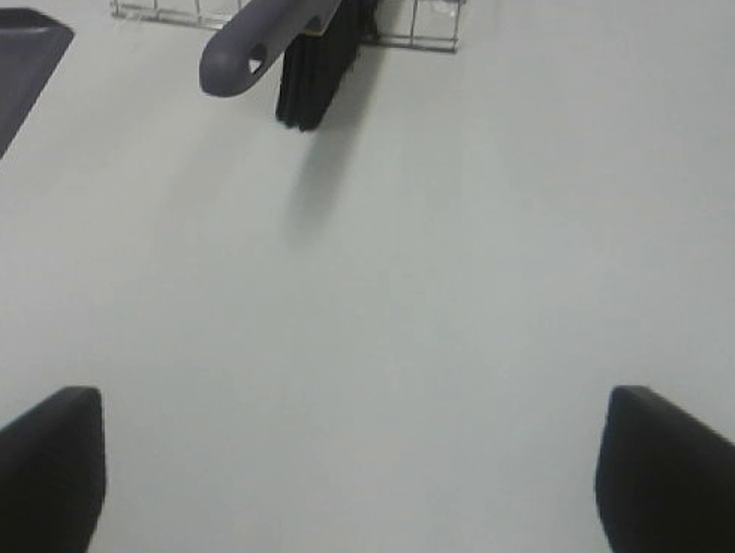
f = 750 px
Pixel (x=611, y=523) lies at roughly 11.7 centimeters from the camera.
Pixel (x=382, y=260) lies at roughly 47.5 centimeters from the camera.
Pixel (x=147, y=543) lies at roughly 35.9 centimeters from the camera.
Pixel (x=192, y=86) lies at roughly 58.0 centimeters from the camera.
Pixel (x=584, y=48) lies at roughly 63.1 centimeters from the camera.
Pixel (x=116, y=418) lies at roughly 39.8 centimeters from the camera.
